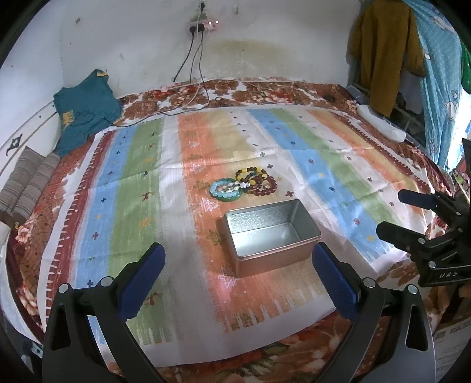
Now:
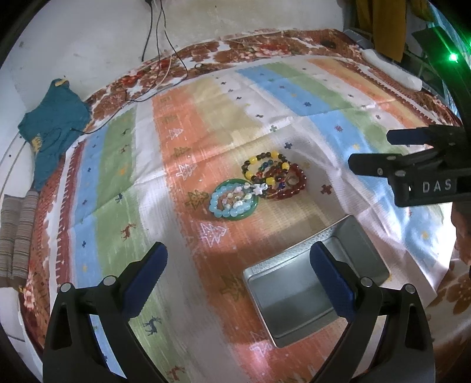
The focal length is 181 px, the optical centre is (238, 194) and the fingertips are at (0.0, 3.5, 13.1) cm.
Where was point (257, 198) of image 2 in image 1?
[241, 191]
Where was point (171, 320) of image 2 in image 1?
[165, 254]
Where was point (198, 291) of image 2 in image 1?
[192, 234]
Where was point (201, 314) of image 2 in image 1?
[190, 247]
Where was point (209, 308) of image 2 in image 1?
[196, 245]
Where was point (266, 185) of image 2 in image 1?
[249, 184]
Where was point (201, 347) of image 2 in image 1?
[182, 272]
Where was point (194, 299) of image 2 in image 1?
[187, 238]
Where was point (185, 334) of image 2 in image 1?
[172, 265]
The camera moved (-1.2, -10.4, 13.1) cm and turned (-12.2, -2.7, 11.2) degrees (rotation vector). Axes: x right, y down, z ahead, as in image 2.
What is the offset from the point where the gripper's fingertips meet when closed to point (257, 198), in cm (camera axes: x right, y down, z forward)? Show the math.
Match in image 1: (241, 191)
Lens distortion: small
Without the rotation = (241, 191) rotated by (12.2, 2.7, -11.2) degrees = (245, 151)
Parallax in y = 151 − 198 = -47 px
Pixels from centre = 151 − 194 = -43 px
Depth = (focal length × move down − pixels from centre × move ahead) ÷ parallax = (181 × (-10.4) − (-43) × 13.1) ÷ (-47) = (-1882.4 − (-563.3)) ÷ (-47) = -1319.1 ÷ (-47) = 28.1 cm
Right of the camera ≈ 2.8 cm
Down from the camera ≈ 0.6 cm
From the fingertips = (right, down, depth) − fingertips = (2.8, 0.6, 28.1) − (0.0, 3.5, 13.1) = (2.8, -2.9, 15.0) cm
Would the fingertips close on that exact spot? no
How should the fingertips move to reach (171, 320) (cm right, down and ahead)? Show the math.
Match in image 1: (165, 254)
Lens distortion: too large to triangulate
Depth ≈ 18.5 cm
Right of the camera ≈ -8.9 cm
Down from the camera ≈ 16.8 cm
From the fingertips = (right, down, depth) − fingertips = (-8.9, 16.8, 18.5) − (0.0, 3.5, 13.1) = (-8.9, 13.3, 5.4) cm
Would the fingertips close on that exact spot? no
